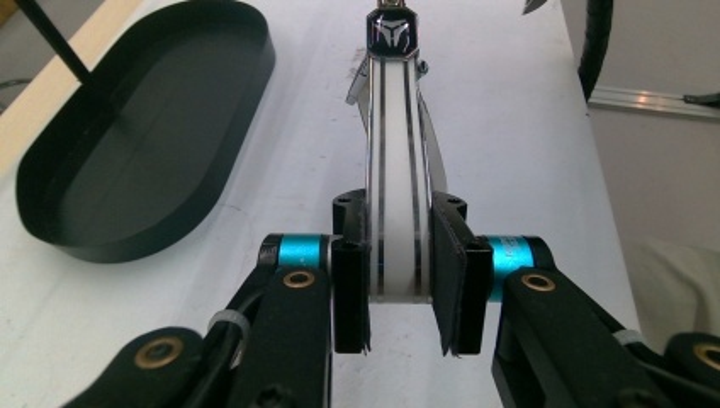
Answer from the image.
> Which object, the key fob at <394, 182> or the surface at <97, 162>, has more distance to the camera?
The surface at <97, 162>.
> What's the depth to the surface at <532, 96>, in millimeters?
Its depth is about 336 mm.
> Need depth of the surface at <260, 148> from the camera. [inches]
About 12.7 in.
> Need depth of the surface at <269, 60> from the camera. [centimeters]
Approximately 36.3 cm.
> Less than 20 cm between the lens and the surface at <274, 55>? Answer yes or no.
no
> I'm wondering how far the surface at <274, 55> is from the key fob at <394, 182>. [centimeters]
I get 34.4 cm.
